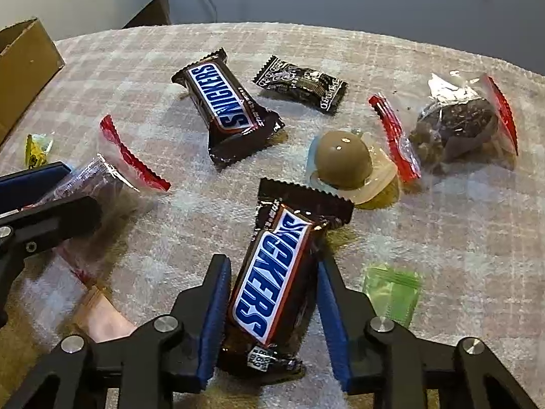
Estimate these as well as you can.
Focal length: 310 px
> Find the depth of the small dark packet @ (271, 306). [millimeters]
105 mm
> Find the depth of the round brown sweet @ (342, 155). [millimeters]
140 mm
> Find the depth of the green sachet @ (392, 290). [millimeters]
114 mm
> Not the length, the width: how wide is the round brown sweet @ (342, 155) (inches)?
1.1 in
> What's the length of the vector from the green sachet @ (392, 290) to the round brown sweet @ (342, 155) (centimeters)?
6.4 cm
